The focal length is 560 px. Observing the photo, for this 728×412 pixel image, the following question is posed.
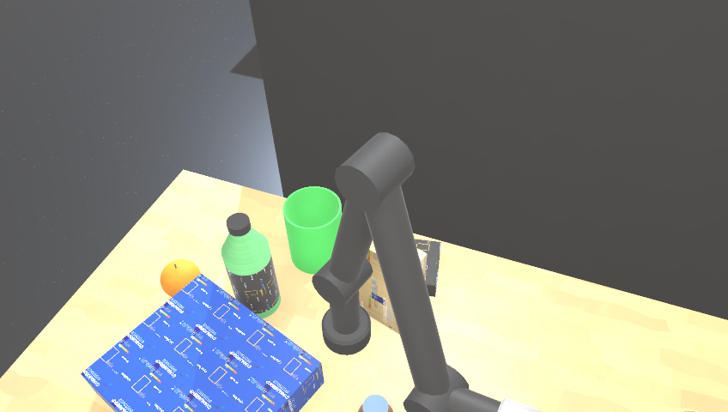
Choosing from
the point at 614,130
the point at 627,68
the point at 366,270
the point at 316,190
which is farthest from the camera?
the point at 614,130

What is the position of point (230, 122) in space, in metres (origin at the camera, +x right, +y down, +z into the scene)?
(-0.520, -0.326, 2.190)

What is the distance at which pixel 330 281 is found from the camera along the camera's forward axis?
0.676 m

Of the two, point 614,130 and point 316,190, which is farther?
point 614,130

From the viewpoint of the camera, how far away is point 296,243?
2.779 ft

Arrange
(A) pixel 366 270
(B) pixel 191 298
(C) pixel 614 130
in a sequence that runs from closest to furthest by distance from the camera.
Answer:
(A) pixel 366 270, (B) pixel 191 298, (C) pixel 614 130

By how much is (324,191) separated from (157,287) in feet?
0.992

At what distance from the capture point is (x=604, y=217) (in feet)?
3.957

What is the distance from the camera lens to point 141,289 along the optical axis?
2.880ft

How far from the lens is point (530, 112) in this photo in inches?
43.06

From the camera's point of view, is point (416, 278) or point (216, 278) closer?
point (416, 278)

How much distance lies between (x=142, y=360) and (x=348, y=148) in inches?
29.36

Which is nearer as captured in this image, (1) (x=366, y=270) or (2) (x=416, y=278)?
(2) (x=416, y=278)

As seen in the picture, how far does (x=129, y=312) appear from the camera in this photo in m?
0.850

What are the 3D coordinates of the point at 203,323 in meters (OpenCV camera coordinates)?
(-0.219, 0.160, 0.769)

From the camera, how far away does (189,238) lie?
3.111 ft

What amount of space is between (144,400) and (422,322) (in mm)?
370

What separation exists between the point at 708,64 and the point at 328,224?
26.25 inches

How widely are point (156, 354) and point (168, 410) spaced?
8.2cm

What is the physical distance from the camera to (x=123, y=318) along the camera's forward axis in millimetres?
842

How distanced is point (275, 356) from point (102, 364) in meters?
0.223

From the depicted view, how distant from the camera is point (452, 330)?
81.8cm

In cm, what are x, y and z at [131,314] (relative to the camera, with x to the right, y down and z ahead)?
(-35.0, 16.4, 84.7)
